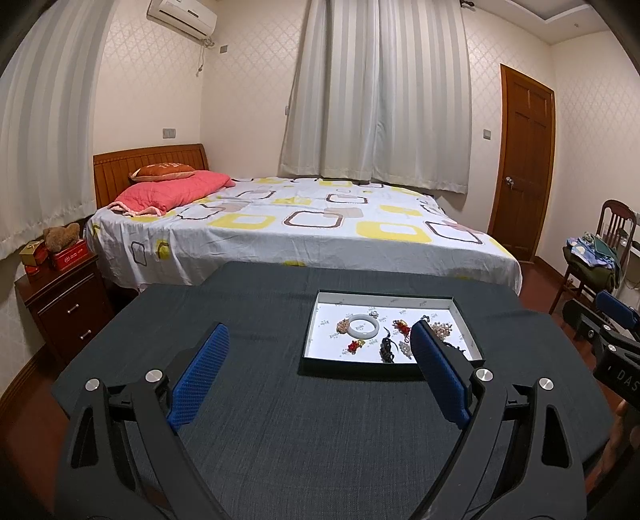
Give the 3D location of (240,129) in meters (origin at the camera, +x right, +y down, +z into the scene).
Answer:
(-0.747, -1.206, 2.001)

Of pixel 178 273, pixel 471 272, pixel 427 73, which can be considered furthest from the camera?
pixel 427 73

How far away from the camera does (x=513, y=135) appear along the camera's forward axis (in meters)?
1.611

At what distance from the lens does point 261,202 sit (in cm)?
123.8

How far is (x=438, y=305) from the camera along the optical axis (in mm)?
533

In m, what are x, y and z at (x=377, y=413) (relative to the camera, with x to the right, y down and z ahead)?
(0.084, 0.227, 0.304)

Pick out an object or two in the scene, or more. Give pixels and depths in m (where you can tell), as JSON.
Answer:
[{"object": "black pendant", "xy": [386, 349], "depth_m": 0.417}, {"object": "white bangle", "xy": [362, 326]}, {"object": "nightstand", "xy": [64, 304]}, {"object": "white floor", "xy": [327, 339], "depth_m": 0.453}, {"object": "dark grey table", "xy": [280, 420], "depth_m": 0.290}, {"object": "red charm", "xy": [355, 345], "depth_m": 0.435}]

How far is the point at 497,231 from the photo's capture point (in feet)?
6.672

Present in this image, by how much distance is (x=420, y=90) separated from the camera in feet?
5.211

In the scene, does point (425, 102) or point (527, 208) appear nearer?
point (425, 102)

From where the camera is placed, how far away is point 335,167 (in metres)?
1.970

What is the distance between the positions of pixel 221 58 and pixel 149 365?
2.636 meters

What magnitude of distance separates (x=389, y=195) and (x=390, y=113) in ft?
2.492

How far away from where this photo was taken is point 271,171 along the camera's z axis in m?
2.138

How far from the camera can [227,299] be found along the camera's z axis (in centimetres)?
55.6

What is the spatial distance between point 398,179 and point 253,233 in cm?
153.4

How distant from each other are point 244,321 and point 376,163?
1.849 metres

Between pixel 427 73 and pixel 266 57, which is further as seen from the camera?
pixel 266 57
